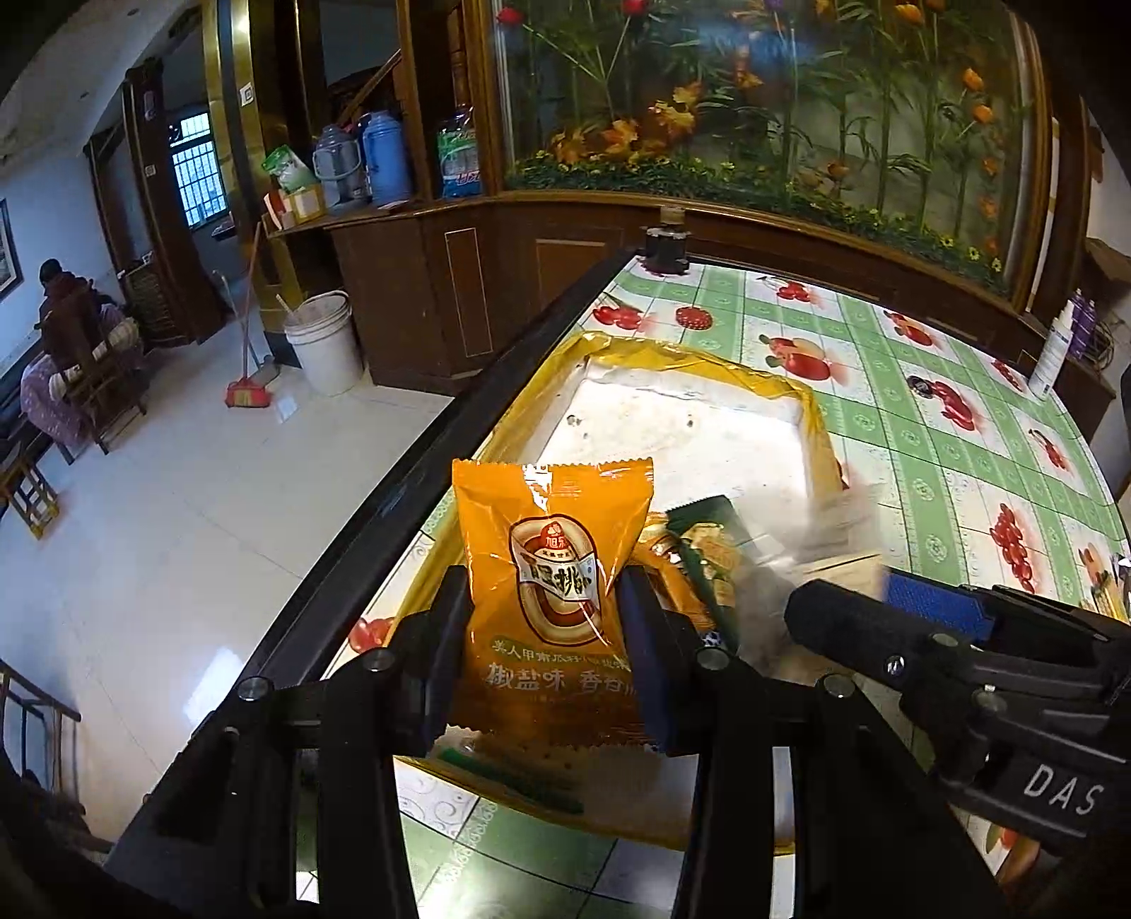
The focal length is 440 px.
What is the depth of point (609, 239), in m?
1.168
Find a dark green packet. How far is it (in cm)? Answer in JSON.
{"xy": [715, 536], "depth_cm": 19.4}
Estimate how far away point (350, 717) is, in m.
0.060
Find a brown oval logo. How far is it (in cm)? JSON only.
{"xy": [552, 565], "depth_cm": 11.4}
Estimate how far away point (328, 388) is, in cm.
169.3
